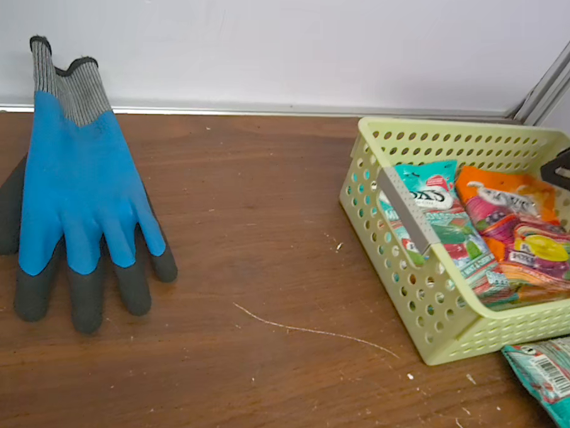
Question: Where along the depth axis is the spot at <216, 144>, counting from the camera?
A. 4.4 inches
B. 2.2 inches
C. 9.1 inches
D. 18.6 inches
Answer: D

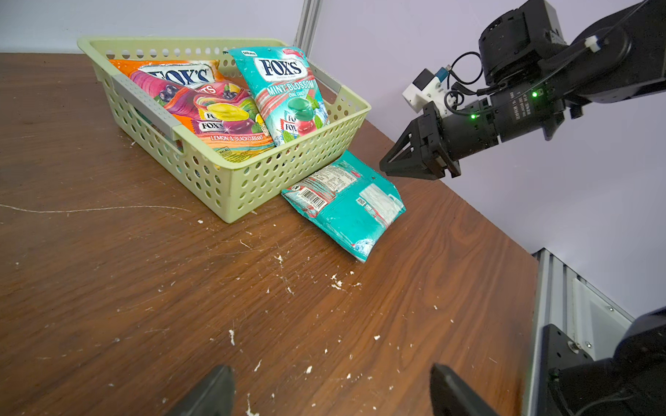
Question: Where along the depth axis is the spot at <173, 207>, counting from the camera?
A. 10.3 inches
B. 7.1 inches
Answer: A

